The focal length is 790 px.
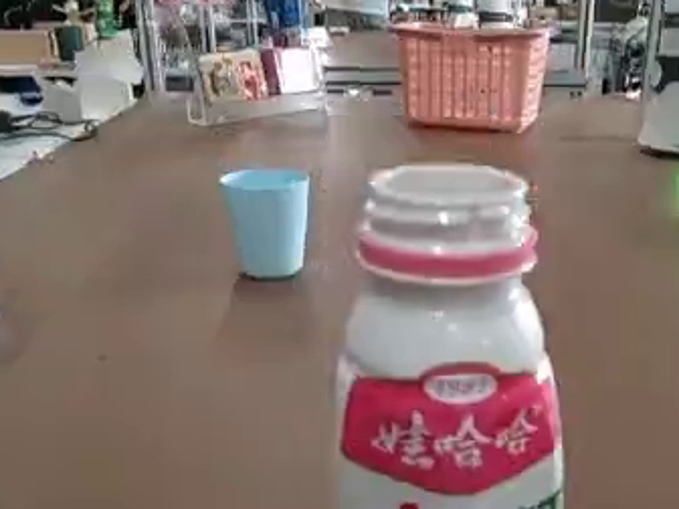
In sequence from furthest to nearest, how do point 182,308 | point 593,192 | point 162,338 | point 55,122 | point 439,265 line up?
point 55,122, point 593,192, point 182,308, point 162,338, point 439,265

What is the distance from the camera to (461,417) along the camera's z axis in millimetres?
163

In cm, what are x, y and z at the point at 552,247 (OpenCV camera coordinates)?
(21.3, -0.7, 77.3)

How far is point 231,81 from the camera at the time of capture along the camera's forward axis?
5.047 feet

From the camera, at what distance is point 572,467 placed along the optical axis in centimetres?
40.3

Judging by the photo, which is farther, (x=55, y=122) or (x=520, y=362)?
(x=55, y=122)

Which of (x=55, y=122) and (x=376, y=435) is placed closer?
(x=376, y=435)

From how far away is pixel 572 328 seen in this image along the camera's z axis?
22.97 inches

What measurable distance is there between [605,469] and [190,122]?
125.2cm

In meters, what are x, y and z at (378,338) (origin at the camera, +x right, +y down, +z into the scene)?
(0.009, 0.018, 0.170)

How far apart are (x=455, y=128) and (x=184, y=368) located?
102.6 cm

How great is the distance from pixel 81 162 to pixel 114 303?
596 mm

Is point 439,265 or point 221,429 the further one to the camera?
point 221,429

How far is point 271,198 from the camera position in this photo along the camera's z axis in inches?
26.49

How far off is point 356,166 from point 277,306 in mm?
543

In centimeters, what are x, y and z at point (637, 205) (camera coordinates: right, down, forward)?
(36.3, -6.1, 93.5)

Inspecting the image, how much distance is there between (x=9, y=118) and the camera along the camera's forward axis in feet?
4.98

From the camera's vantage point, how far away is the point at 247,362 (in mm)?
540

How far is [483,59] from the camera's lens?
1408 mm

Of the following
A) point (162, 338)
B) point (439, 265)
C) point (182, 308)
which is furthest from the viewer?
point (182, 308)

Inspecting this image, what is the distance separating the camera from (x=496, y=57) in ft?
4.58

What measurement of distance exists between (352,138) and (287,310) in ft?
2.54

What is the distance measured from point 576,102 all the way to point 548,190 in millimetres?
917
